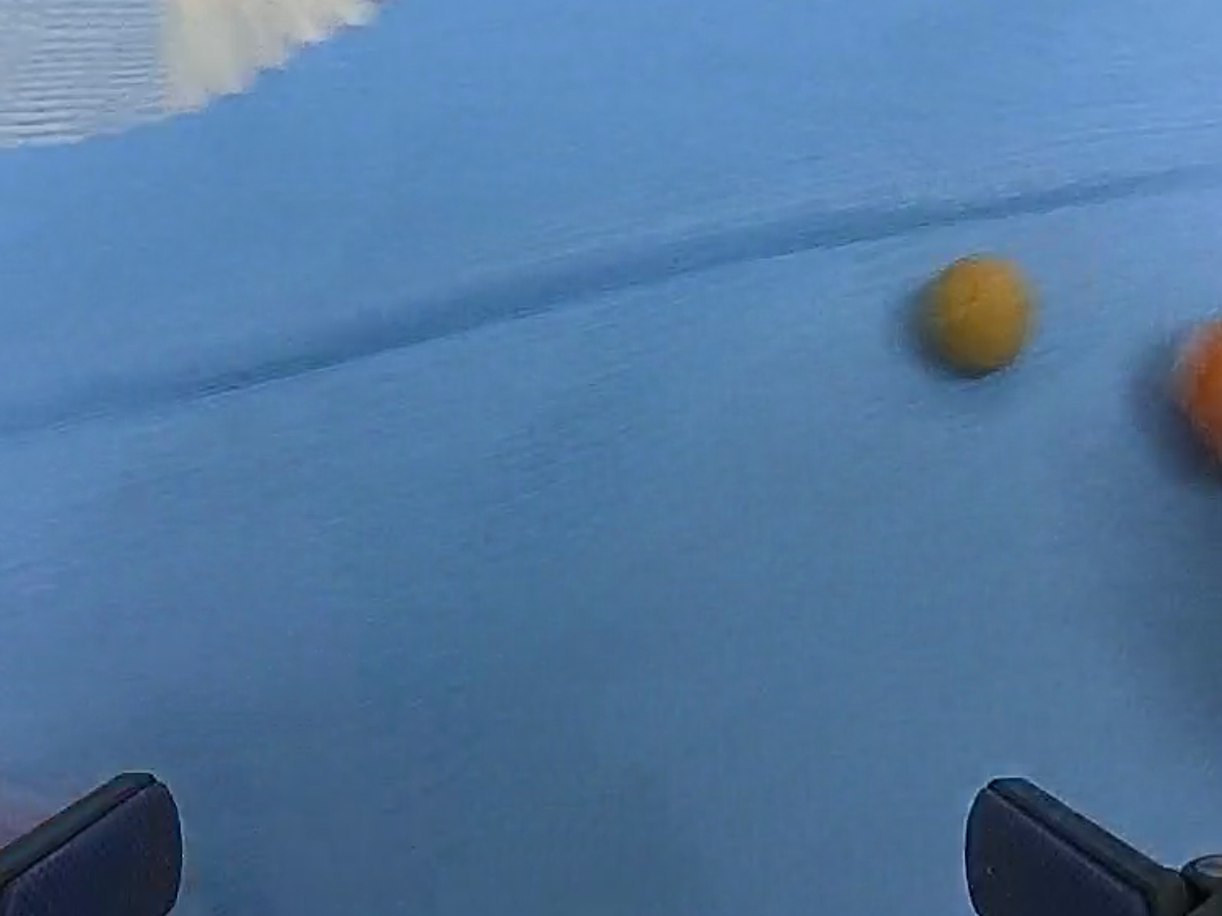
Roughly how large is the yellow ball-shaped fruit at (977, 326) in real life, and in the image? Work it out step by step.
True size ≈ 2.8 cm
Opposite edges: (977, 256), (977, 375)
Apparent size = 375 - 256 = 119 px
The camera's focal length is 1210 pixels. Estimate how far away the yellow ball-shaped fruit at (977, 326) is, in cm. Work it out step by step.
Distance from the camera = focal length * true size / apparent size = 1210 * 2.8 / 119 = 28.5 cm
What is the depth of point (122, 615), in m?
0.27
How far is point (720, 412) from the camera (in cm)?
27.6
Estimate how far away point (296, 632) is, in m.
0.26
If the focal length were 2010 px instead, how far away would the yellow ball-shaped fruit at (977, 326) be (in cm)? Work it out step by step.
Distance from the camera = focal length * true size / apparent size = 2010 * 2.8 / 119 = 47.3 cm
